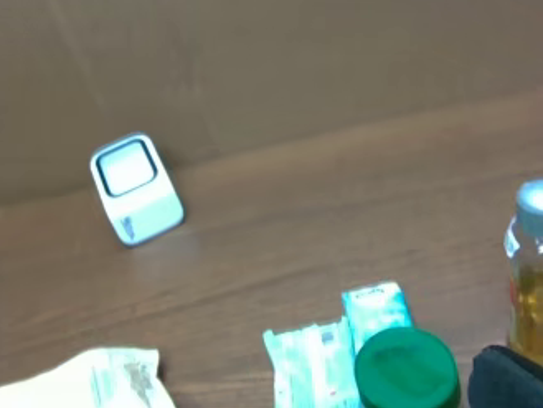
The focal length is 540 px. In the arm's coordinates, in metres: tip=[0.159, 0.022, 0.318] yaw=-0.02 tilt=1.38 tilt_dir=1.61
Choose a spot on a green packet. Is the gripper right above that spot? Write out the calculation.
Green packet: pixel (309, 351)
Going straight down, the gripper lands: below the image
Gap right in the image ≈ -0.020 m
Gap up in the image ≈ 0.226 m
Image right, in the arm's axes = (cos(yaw), sin(yaw)) = (cos(-0.02), sin(-0.02)) = (1.000, -0.020)
Image up, in the arm's axes = (-sin(yaw), cos(yaw)) = (0.020, 1.000)
Move = gap right × image right + gap up × image up = -0.020 × (1.000, -0.020) + 0.226 × (0.020, 1.000) = (-0.015, 0.226) m
Target = tip + move = (0.159, 0.022) + (-0.015, 0.226) = (0.144, 0.248) m
Distance to move = √((-0.015)² + 0.226²) = 0.226 m
Lined up (within 0.02 m)? 0.226 ≥ 0.02, so no
